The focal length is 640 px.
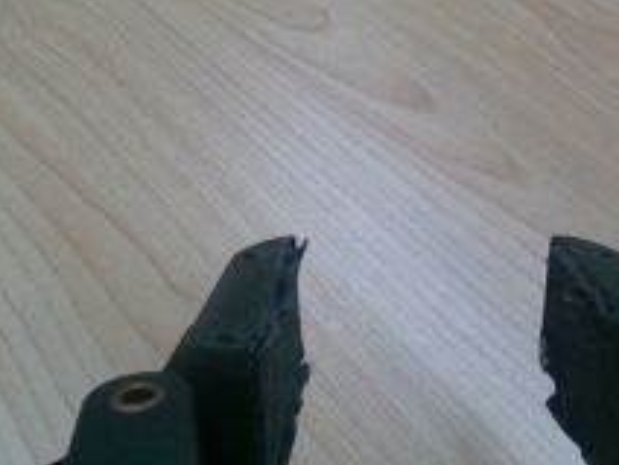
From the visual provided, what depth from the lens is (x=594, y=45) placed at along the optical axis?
19.8 cm

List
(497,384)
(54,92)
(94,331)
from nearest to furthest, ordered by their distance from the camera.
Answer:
(497,384) → (94,331) → (54,92)

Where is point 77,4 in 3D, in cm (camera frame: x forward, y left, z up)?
(24.8, 8.6, 8.5)

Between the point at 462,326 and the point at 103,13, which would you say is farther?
the point at 103,13

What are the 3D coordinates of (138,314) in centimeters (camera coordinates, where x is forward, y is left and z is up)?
(18.6, 4.8, -2.3)

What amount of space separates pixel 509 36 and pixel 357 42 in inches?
1.99

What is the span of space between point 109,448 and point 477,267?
13.1 centimetres

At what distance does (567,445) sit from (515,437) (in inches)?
0.50

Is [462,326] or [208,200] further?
[208,200]

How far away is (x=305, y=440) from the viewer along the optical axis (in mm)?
161

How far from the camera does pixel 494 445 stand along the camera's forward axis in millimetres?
151

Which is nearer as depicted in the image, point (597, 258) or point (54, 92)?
point (597, 258)

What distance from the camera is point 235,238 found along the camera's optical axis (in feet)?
0.63

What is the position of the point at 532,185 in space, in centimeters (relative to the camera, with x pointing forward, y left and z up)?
(18.0, -6.5, 1.4)

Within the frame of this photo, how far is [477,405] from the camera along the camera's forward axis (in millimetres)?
156

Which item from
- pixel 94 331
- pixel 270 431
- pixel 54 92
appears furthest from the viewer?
pixel 54 92

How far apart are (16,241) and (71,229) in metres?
0.02

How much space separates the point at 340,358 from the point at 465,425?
3.7 cm

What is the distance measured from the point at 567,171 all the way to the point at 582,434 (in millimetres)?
112

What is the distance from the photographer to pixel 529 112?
0.628ft

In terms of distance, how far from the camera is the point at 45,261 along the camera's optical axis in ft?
0.65

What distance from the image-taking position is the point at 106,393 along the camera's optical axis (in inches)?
2.66

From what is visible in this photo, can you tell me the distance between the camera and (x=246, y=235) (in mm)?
191
